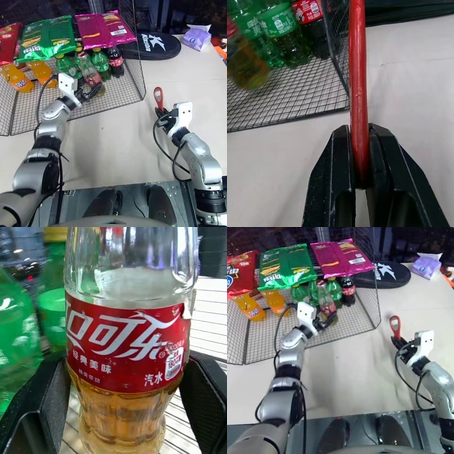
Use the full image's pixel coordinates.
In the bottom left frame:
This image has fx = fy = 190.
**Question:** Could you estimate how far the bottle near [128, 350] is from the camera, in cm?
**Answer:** Close to 6.0cm.

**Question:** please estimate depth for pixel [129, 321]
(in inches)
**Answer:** The camera is 2.3in from pixel [129, 321].

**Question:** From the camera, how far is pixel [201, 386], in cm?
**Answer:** 7.0cm, roughly.

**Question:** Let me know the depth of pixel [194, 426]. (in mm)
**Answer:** Estimated at 77mm.

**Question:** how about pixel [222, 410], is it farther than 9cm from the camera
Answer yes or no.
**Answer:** no

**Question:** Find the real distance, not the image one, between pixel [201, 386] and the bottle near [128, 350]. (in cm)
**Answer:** The distance is about 3.3cm.

